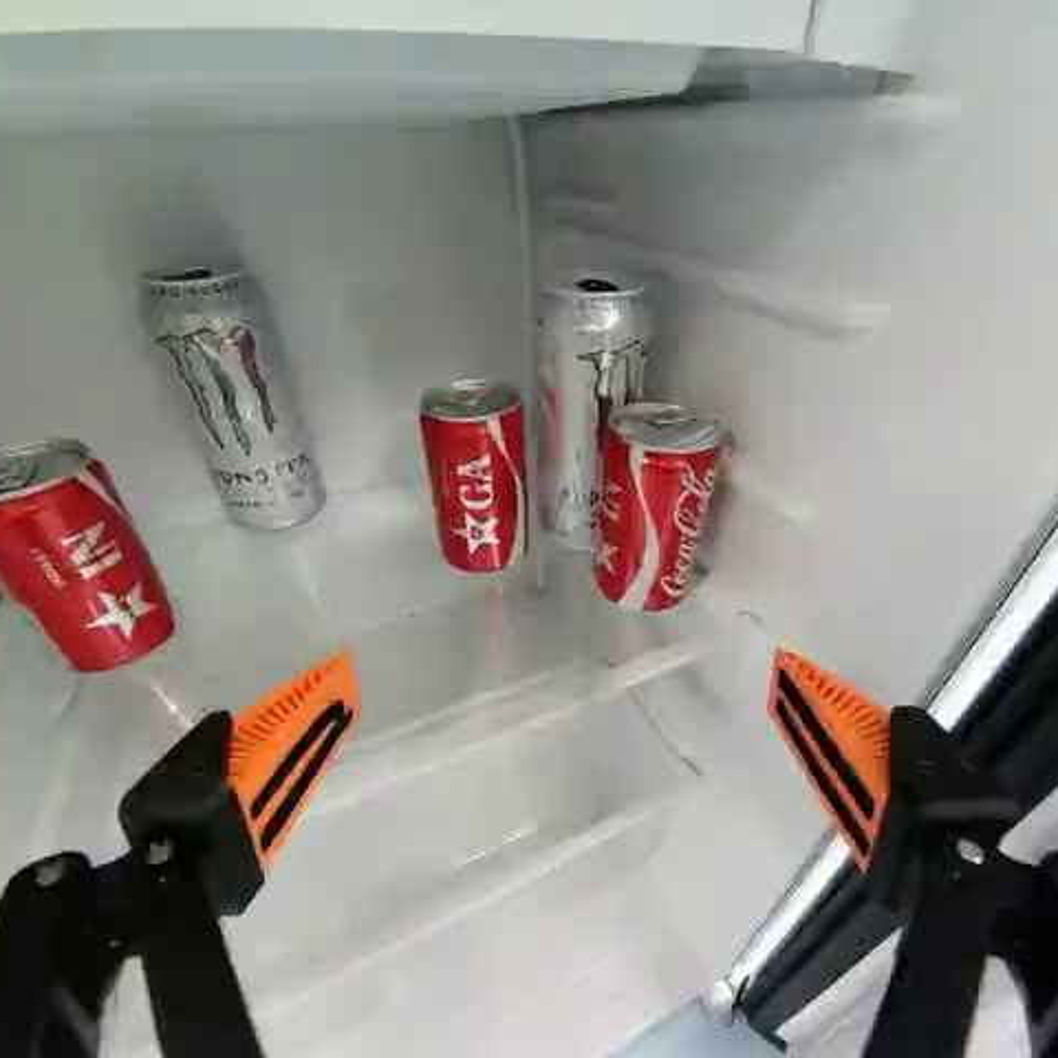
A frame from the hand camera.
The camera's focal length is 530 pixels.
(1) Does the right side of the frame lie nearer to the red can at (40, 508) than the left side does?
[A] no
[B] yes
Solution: [A]
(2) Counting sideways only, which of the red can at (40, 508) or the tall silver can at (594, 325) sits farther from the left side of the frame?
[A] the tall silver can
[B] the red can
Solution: [A]
